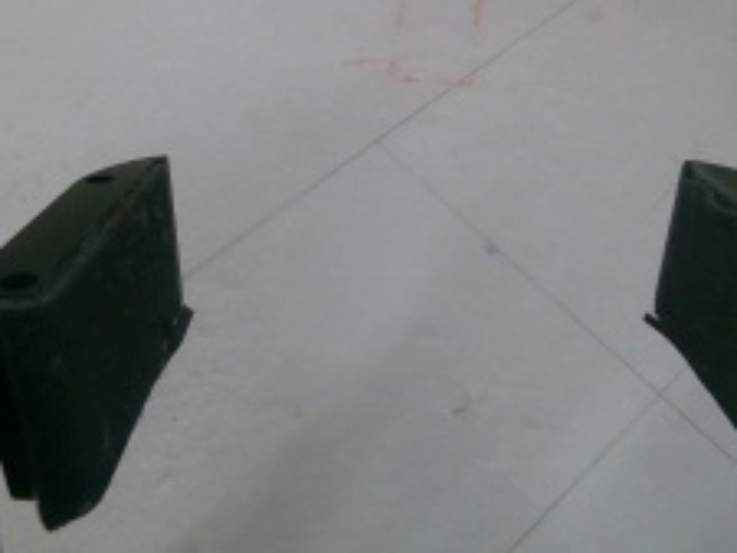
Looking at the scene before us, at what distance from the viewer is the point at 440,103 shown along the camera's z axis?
18.7 centimetres

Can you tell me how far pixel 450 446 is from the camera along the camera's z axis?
14.4 centimetres

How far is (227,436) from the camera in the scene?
14.4cm

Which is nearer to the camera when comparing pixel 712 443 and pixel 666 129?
pixel 712 443

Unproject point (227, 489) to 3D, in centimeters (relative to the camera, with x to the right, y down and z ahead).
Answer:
(-2.8, 4.2, 13.9)

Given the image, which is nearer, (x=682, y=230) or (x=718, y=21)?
(x=682, y=230)

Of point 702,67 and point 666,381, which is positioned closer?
point 666,381

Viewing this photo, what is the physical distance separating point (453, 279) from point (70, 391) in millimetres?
101

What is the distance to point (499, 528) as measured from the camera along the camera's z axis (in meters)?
0.136

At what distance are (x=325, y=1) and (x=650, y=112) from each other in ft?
0.315

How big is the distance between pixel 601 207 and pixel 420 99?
0.055 meters

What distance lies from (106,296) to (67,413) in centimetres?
1.4

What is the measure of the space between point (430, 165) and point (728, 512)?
0.100 metres

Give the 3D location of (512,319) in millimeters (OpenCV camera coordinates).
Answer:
(32, 9, 158)

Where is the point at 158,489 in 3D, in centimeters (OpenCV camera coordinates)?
(-4.1, 4.2, 13.9)

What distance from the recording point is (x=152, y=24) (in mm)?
200

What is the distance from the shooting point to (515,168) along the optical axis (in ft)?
0.581

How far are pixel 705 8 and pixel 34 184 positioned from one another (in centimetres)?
19.1

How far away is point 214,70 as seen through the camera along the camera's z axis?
0.192 meters

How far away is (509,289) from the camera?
16.1 cm

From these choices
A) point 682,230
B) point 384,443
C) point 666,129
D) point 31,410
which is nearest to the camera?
point 31,410

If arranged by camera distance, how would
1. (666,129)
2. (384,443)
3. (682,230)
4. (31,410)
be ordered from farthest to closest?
(666,129)
(384,443)
(682,230)
(31,410)

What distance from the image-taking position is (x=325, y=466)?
14.1 cm
